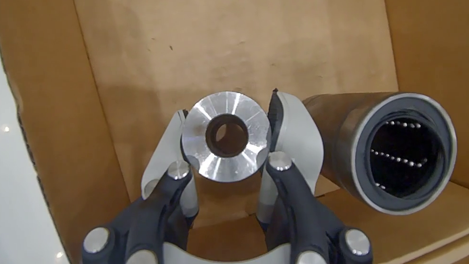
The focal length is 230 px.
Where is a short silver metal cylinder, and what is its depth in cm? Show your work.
Location: (389, 147)
Endpoints: (324, 155), (456, 151)
Apparent size = √((456 - 324)² + (155 - 151)²) = 132 px
True size ≈ 5.7 cm
Distance = focal length × true size / apparent size = 230 × 5.7 / 132 = 9.9 cm
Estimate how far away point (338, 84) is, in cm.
15.8
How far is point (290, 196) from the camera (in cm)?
7.8
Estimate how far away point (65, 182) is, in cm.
9.0
